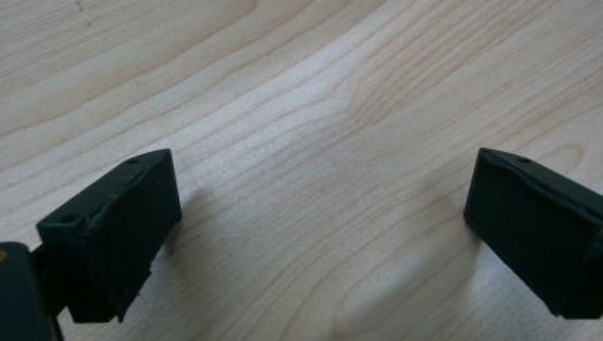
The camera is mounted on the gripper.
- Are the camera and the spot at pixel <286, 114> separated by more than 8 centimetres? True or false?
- True.
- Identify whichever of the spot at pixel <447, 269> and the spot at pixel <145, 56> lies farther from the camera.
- The spot at pixel <145, 56>.
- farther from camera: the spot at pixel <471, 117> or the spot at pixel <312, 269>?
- The spot at pixel <471, 117>.
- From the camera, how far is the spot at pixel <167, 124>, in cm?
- 11.2 centimetres.
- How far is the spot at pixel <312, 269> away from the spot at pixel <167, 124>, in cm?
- 7.2 centimetres.
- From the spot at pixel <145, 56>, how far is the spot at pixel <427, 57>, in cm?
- 11.3 centimetres.
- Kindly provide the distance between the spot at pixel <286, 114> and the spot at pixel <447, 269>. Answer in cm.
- 7.4 centimetres.
